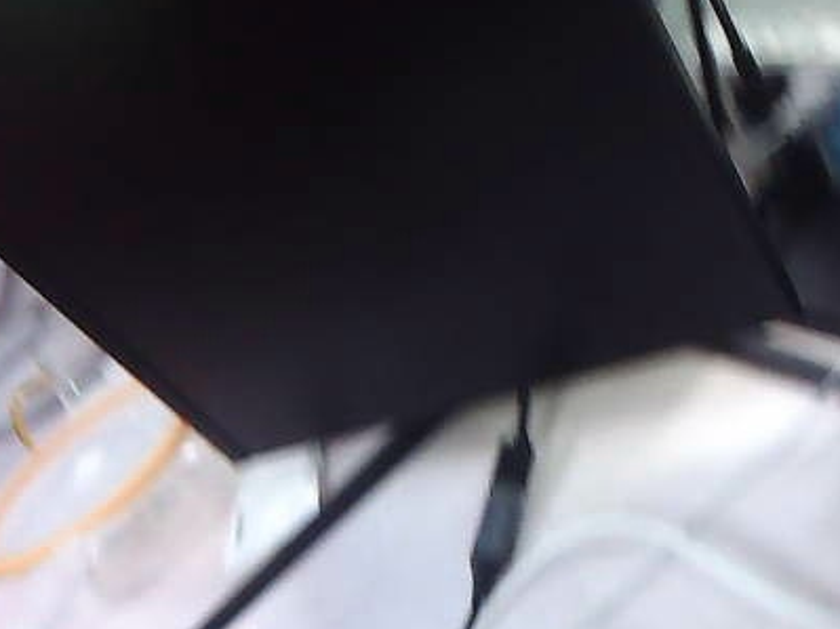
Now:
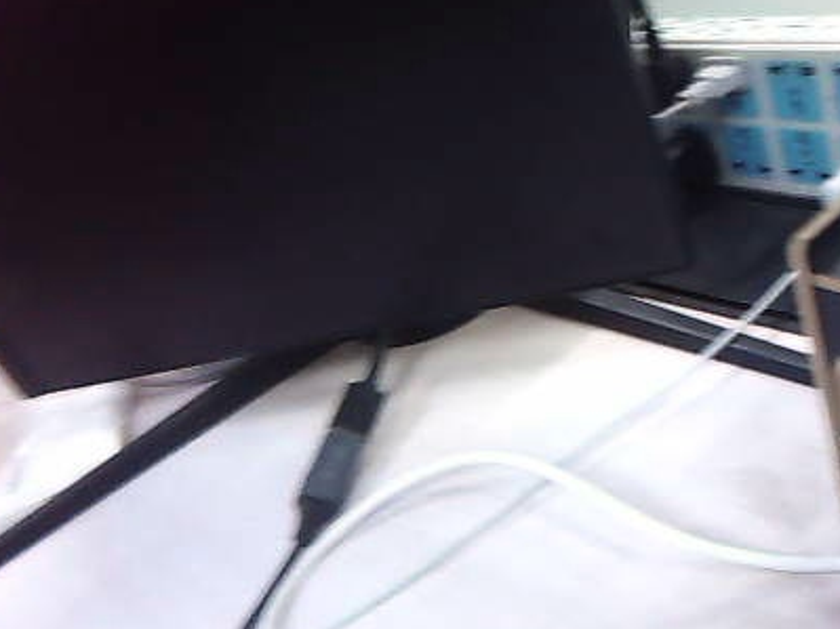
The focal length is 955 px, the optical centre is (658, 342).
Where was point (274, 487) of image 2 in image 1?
[452, 538]
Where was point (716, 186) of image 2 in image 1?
[823, 191]
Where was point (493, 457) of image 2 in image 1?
[634, 512]
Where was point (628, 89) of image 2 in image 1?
[712, 176]
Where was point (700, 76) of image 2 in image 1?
[797, 93]
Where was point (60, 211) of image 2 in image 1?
[237, 328]
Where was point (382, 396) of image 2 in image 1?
[532, 448]
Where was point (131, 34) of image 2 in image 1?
[266, 186]
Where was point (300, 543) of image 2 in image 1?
[478, 601]
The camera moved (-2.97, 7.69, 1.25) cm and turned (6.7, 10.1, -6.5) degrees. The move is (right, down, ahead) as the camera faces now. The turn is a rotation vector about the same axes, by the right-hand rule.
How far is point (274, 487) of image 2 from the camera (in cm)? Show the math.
In image 1: (452, 538)
Lens distortion: small
Corrected for the turn = (452, 538) rotated by (-6.7, -10.1, 6.5) degrees = (227, 636)
Parallax in y = 636 - 487 = 149 px
Pixels from centre = 636 - 342 = 294 px
Depth = (focal length * move down - pixels from centre * move ahead) / parallax = (955 * 7.69 - 294 * 1.25) / 149 = (7343.95 - 367.5) / 149 = 6976.45 / 149 = 46.8 cm
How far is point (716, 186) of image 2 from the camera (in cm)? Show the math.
In image 1: (823, 191)
Lens distortion: small
Corrected for the turn = (823, 191) rotated by (-6.7, -10.1, 6.5) degrees = (662, 315)
Parallax in y = 315 - 186 = 129 px
Pixels from centre = 315 - 342 = -27 px
Depth = (focal length * move down - pixels from centre * move ahead) / parallax = (955 * 7.69 - (-27) * 1.25) / 129 = (7343.95 - (-33.75)) / 129 = 7377.7 / 129 = 57.2 cm
